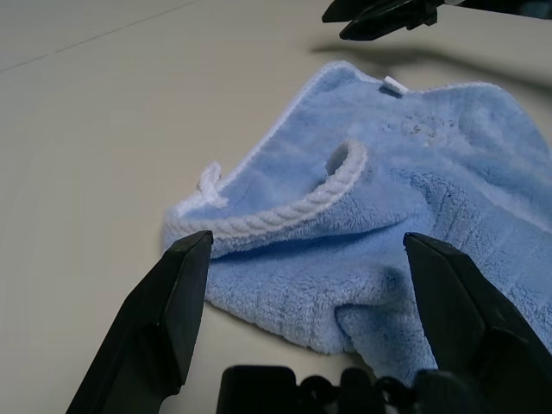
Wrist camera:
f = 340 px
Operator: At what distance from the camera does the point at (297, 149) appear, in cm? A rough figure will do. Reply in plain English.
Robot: Looking through the camera, the point at (297, 149) is about 24 cm away.
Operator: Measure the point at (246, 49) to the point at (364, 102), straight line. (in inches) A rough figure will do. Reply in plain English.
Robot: The point at (364, 102) lies at a distance from the point at (246, 49) of about 7 in.
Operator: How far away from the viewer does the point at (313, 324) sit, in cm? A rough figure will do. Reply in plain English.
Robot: Relative to the camera, the point at (313, 324) sits at a depth of 14 cm.
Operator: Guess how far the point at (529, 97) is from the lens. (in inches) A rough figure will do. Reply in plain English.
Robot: Looking through the camera, the point at (529, 97) is about 13 in away.
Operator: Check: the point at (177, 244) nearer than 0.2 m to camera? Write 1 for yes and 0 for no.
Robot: 1
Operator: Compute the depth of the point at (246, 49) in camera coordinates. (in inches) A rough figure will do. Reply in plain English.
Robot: From the lens, the point at (246, 49) is about 16 in away.
